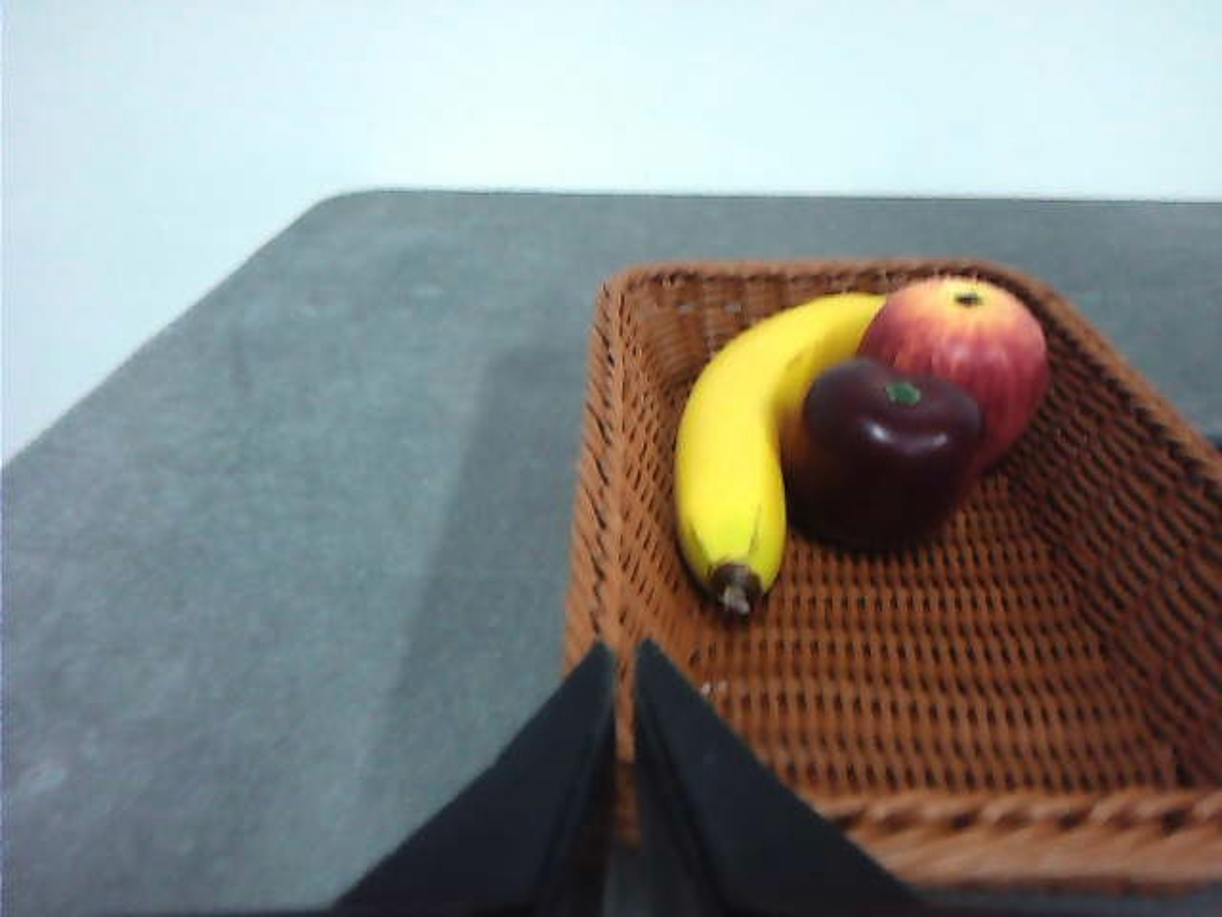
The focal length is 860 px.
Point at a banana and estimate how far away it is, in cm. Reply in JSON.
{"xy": [736, 449], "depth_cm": 28.6}
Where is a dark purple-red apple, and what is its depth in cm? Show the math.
Location: (883, 449)
Opposite edges: (856, 548), (907, 376)
Apparent size = sqrt((907 - 856)^2 + (548 - 376)^2) = 179 px
Physical size ≈ 5.9 cm
Depth = focal length * physical size / apparent size = 860 * 5.9 / 179 = 28.3 cm
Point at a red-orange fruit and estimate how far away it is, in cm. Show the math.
Location: (965, 344)
Opposite edges: (900, 289), (1030, 417)
Apparent size = sqrt((1030 - 900)^2 + (417 - 289)^2) = 182 px
Physical size ≈ 6.7 cm
Depth = focal length * physical size / apparent size = 860 * 6.7 / 182 = 31.7 cm
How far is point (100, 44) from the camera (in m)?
0.641
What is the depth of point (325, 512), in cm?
33.9
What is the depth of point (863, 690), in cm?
25.1
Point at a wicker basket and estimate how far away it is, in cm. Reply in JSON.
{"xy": [955, 747], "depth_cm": 23.7}
